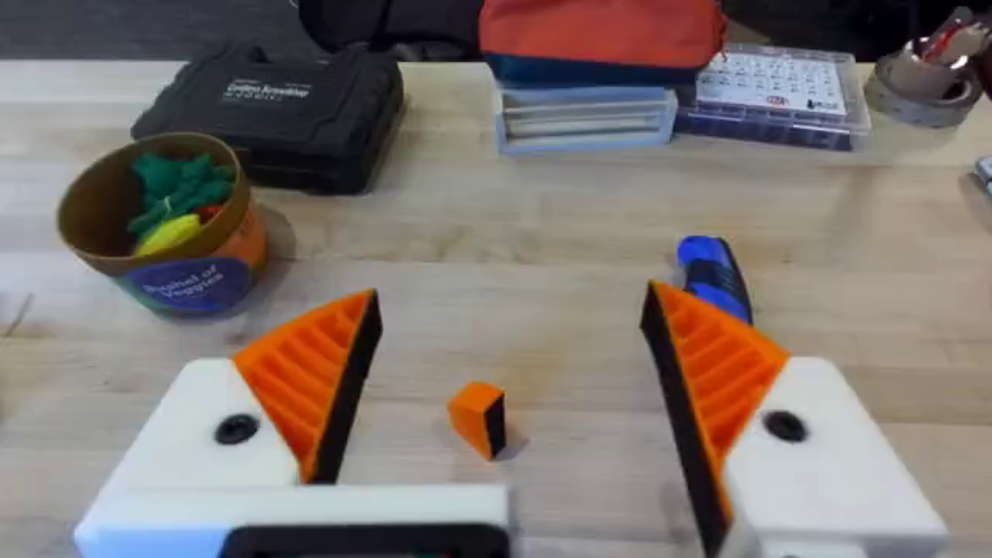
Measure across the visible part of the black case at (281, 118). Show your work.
True span ≈ 24.2 cm
Opposite edges: (145, 111), (393, 125)
Apparent span = √((393 - 145)² + (125 - 111)²) = 248 px
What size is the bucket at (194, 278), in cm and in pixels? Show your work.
True span ≈ 15.3 cm
Opposite edges: (129, 146), (195, 313)
Apparent span = √((195 - 129)² + (313 - 146)²) = 180 px
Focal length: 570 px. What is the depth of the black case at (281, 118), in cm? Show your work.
Distance = focal length · true span / apparent span = 570 · 24.2 / 248 = 55.6 cm
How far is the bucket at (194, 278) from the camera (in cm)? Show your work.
Distance = focal length · true span / apparent span = 570 · 15.3 / 180 = 48.5 cm
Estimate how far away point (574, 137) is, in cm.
59.3
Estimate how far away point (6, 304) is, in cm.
50.4
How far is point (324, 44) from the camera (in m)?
1.575
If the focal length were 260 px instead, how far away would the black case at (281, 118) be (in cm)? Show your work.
Distance = focal length · true span / apparent span = 260 · 24.2 / 248 = 25.4 cm
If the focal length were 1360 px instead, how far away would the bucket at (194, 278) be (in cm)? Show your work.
Distance = focal length · true span / apparent span = 1360 · 15.3 / 180 = 115.6 cm
